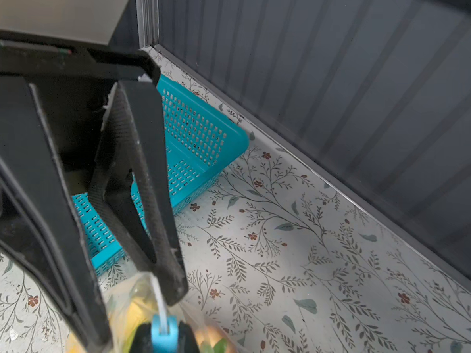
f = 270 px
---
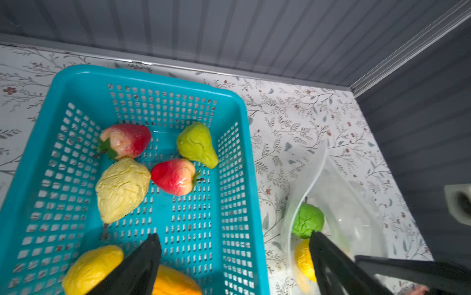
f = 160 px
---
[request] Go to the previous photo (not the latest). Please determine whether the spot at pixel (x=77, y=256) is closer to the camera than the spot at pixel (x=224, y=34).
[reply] Yes.
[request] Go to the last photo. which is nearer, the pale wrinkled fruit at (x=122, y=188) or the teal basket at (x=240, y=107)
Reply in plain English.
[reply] Going with the pale wrinkled fruit.
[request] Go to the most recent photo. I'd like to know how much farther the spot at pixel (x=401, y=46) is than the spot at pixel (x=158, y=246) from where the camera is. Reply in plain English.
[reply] Approximately 44.6 cm.
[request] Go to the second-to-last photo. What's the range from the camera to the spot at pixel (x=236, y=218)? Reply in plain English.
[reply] Looks like 47.8 cm.
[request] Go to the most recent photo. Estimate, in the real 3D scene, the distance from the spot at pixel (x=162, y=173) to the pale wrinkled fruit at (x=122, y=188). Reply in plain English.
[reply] Roughly 5.9 cm.
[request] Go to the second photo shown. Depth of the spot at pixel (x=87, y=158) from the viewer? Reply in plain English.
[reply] The spot at pixel (x=87, y=158) sits about 24.5 cm away.
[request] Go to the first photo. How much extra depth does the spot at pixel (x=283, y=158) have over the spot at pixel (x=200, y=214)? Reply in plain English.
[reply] Roughly 11.9 cm farther from the camera.
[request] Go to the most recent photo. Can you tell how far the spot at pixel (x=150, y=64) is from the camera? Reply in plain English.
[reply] It's about 38.8 cm away.
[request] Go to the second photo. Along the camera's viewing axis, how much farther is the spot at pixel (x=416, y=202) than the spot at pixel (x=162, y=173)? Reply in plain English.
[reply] The spot at pixel (x=416, y=202) sits 26.9 cm further back.
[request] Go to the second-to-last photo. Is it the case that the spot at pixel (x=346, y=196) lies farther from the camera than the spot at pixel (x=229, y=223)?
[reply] Yes.
